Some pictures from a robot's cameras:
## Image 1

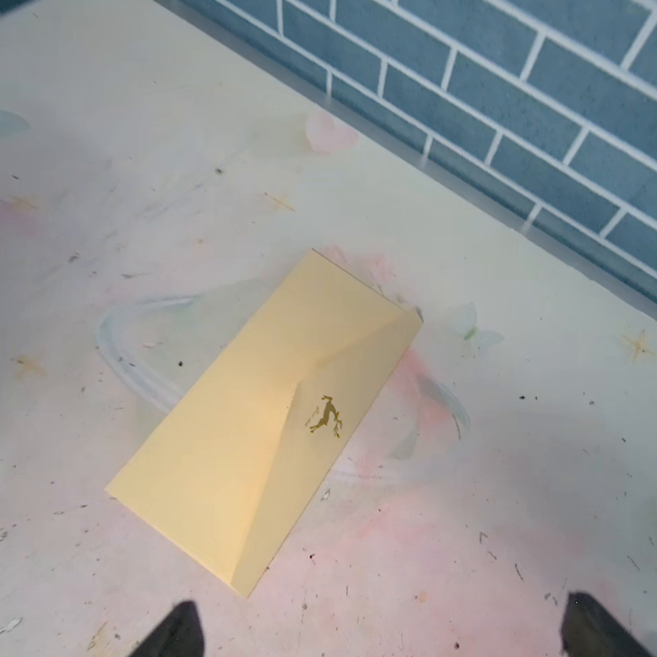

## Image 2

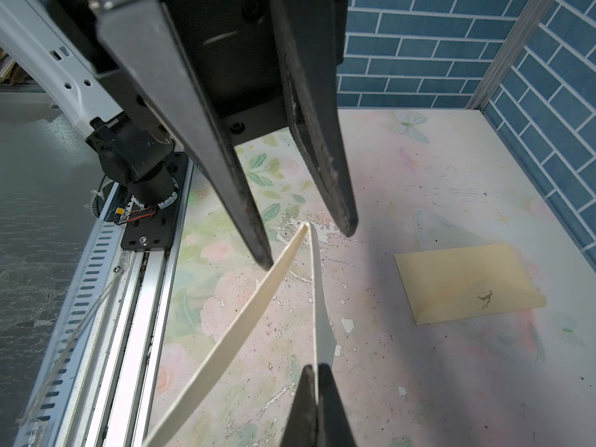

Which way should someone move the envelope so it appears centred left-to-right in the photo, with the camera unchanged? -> left
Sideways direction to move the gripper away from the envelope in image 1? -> right
